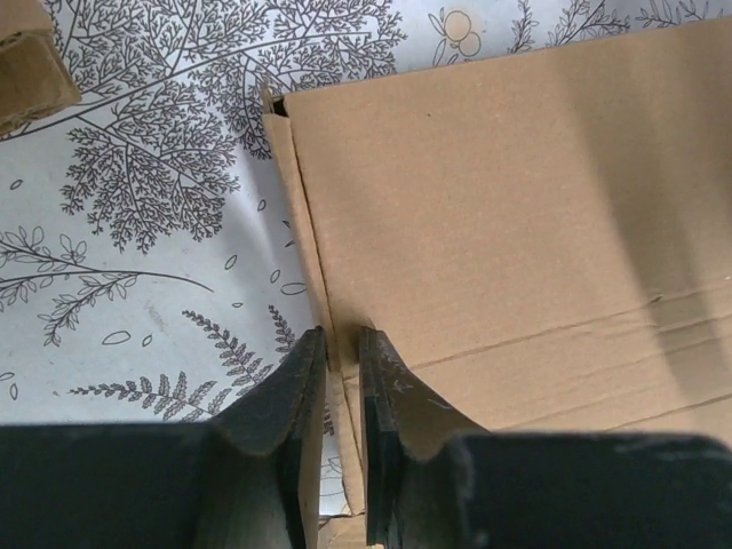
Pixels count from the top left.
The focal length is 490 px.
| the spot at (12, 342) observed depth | 147 mm |
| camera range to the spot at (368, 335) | 135 mm |
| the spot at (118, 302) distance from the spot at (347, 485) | 94 mm |
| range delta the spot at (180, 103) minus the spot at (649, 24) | -47 mm |
